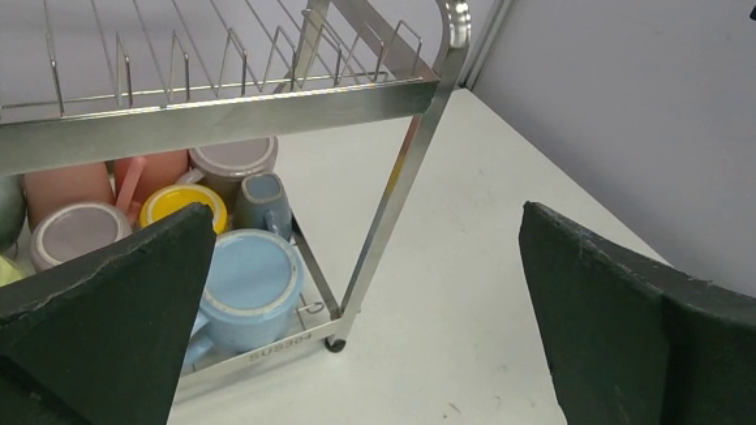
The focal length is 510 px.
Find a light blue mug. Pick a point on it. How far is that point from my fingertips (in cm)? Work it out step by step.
Where the fingertips would meet: at (368, 212), depth ≈ 14.9 cm
Light blue mug: at (256, 275), depth ≈ 47.3 cm
Ahead = object depth − fingertip depth = 47.3 − 14.9 = 32.4 cm
Right of the fingertips ≈ -10.4 cm
Down from the fingertips ≈ 9.8 cm
Total distance = √(ahead² + right² + down²) = √(32.4² + (-10.4)² + 9.8²) = 35.4 cm
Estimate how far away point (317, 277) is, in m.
0.56
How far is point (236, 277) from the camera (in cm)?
46.8
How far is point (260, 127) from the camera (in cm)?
29.7
